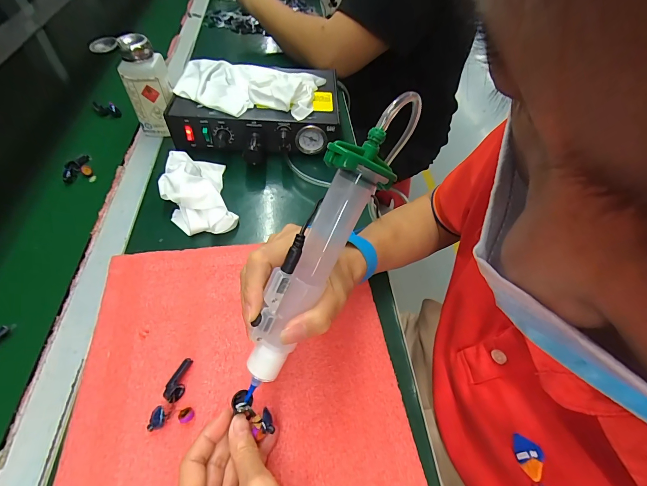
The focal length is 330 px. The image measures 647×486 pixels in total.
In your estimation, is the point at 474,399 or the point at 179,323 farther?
the point at 179,323

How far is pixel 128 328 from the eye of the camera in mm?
302

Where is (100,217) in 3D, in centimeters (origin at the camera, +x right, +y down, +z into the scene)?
(-26.8, -3.1, 39.2)

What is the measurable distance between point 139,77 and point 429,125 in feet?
2.313

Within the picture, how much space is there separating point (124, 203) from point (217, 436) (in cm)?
31.0

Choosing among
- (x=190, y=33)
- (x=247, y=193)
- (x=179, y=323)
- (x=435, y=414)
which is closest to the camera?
(x=179, y=323)

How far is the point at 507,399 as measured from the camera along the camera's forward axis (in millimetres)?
241

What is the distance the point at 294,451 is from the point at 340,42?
1.925 ft

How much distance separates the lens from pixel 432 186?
3.312ft

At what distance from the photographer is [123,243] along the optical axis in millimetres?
371

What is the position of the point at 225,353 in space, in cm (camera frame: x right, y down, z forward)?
(-8.9, 10.0, 29.5)

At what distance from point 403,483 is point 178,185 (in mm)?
362

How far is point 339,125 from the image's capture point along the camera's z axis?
44.3cm

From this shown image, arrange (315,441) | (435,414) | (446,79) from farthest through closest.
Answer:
(446,79) > (435,414) > (315,441)

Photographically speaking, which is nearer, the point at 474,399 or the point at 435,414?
the point at 474,399

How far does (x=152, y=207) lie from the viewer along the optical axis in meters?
0.404

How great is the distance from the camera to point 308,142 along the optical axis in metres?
0.466

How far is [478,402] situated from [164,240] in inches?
14.13

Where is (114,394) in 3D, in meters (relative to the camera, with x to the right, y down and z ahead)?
(-0.172, 0.125, 0.268)

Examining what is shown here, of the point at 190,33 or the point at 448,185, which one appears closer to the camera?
the point at 448,185

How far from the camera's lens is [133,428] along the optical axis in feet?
0.837

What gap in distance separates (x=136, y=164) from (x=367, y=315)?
1.223 feet

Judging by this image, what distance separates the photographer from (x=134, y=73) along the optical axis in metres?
0.413
